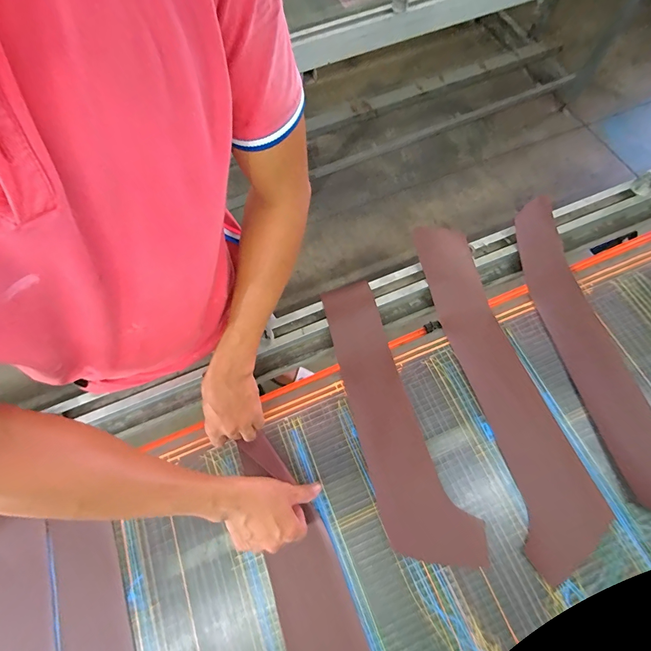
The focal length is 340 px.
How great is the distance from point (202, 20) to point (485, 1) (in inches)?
41.58

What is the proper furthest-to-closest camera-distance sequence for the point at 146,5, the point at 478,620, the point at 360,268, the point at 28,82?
the point at 360,268
the point at 478,620
the point at 146,5
the point at 28,82

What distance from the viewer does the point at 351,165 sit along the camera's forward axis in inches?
66.24

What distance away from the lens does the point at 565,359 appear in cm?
57.9

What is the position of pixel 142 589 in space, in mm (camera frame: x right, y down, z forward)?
(-258, 371, 482)

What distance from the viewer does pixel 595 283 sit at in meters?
0.635

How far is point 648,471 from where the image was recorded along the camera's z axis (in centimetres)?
50.3

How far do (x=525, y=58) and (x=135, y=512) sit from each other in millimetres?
2434

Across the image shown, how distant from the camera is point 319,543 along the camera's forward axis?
0.492 meters

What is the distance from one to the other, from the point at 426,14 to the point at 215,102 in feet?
3.043

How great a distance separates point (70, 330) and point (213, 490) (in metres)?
0.224

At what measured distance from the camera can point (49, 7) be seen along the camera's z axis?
5.84 inches

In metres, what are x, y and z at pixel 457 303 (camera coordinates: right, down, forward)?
(0.232, -0.039, 0.601)

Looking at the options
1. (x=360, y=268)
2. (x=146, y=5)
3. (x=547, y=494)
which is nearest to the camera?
(x=146, y=5)

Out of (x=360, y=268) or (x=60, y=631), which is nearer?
(x=60, y=631)

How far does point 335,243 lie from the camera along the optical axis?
1574 millimetres

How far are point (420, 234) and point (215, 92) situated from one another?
1.458ft

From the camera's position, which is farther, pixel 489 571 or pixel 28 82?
pixel 489 571

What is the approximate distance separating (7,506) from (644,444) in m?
0.774

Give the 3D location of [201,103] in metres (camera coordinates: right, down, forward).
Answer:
(-0.083, -0.149, 0.230)

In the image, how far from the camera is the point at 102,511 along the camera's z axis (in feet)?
1.029

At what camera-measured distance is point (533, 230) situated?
0.623m
